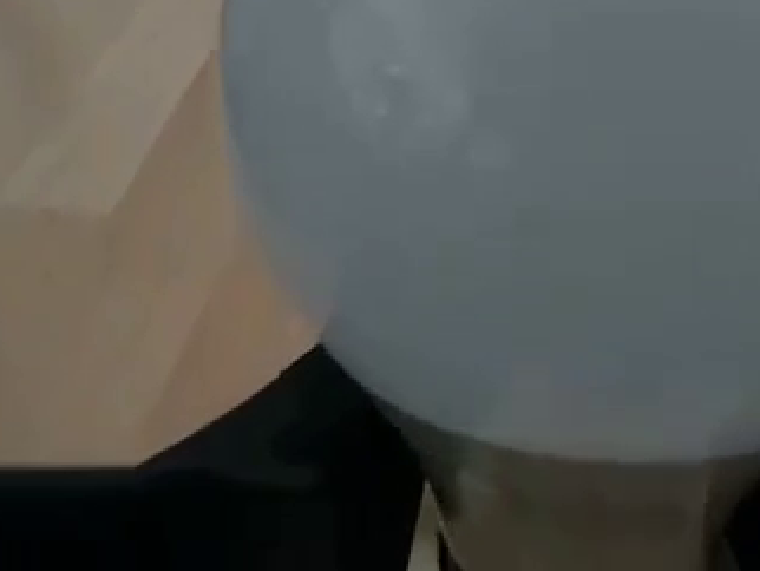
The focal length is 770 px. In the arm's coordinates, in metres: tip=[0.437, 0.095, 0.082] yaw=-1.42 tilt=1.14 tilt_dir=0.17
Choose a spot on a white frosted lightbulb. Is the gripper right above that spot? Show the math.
White frosted lightbulb: pixel (640, 43)
Spot straight below the gripper: (548, 536)
Offset right in the image ≈ 0.003 m
Offset up in the image ≈ -0.022 m (measured in the arm's xy plane; from this camera angle, the point appears above the landing spot)
Image right, in the arm's axes = (cos(yaw), sin(yaw)) = (cos(-1.42), sin(-1.42)) = (0.150, -0.989)
Image up, in the arm's axes = (-sin(yaw), cos(yaw)) = (0.989, 0.150)
Move = offset right × image right + offset up × image up = 0.003 × (0.150, -0.989) + (-0.022) × (0.989, 0.150) = (-0.021, -0.006) m
Goal = tip + move = (0.437, 0.095) + (-0.021, -0.006) = (0.416, 0.089) m
Length of the move = √((-0.021)² + (-0.006)²) = 0.022 m
Lined up (within 0.02 m)? 0.022 ≥ 0.02, so no
